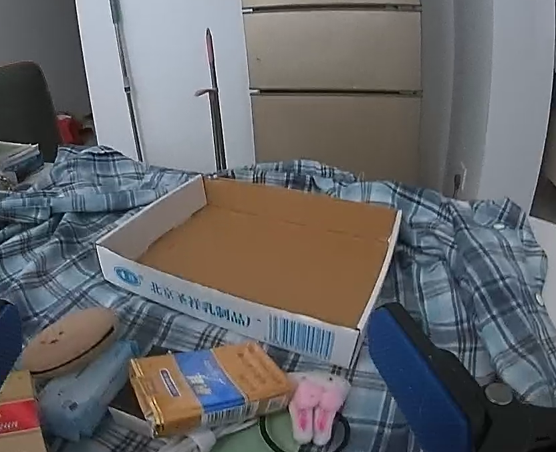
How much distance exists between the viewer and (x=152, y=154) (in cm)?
190.9

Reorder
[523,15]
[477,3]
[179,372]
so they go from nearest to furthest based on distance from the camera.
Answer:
[179,372], [523,15], [477,3]

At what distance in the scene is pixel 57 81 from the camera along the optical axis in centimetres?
294.6

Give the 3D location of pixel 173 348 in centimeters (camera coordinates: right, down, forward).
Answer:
(-7.8, 9.7, 30.5)

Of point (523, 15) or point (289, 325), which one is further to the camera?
point (523, 15)

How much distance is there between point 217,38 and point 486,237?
152.3cm

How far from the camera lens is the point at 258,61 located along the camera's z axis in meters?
1.144

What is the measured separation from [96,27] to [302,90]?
113.9 centimetres

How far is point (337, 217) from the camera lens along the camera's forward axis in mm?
439

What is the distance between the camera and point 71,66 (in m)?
3.081

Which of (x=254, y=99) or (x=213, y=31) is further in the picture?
(x=213, y=31)

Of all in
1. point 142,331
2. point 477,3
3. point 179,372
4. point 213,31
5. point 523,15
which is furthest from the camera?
point 213,31

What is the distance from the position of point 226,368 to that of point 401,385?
0.535 ft

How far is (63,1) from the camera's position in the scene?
2.818 metres

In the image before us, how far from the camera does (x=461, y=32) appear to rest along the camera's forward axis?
1.357 m

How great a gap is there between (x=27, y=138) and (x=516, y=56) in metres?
1.465

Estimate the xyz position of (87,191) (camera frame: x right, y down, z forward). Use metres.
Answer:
(-0.249, -0.043, 0.500)

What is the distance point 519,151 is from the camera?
3.976 feet

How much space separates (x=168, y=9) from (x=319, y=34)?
2.765ft

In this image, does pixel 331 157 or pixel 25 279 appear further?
pixel 331 157

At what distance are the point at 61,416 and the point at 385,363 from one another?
205mm

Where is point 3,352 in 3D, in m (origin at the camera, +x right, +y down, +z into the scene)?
(-0.067, 0.035, 0.084)

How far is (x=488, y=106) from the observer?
1.176 metres
